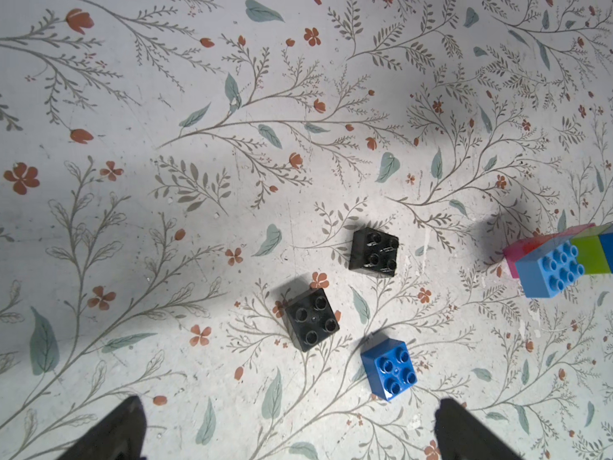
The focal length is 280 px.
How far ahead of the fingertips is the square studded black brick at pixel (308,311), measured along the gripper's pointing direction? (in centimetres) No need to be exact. The square studded black brick at pixel (308,311) is 9cm ahead.
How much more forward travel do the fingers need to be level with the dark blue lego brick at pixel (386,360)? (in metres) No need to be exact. Approx. 0.09m.
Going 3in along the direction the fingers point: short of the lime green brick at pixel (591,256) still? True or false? True.
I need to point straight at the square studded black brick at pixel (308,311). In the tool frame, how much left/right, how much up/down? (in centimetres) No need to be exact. To center the square studded black brick at pixel (308,311) on the tool axis, the gripper moves 1cm to the right and 3cm down.
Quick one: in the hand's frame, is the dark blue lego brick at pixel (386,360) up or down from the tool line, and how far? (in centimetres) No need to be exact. The TCP, moving up or down in the tool frame to center on the dark blue lego brick at pixel (386,360), needs to go 7cm down.
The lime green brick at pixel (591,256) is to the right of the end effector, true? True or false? True.
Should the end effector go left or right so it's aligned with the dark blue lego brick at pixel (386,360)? Right.
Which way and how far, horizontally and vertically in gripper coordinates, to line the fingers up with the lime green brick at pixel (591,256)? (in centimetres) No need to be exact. Aligning the claw with the lime green brick at pixel (591,256) in the tool frame takes 25cm to the right and 2cm down.
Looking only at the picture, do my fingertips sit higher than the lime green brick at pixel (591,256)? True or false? False.
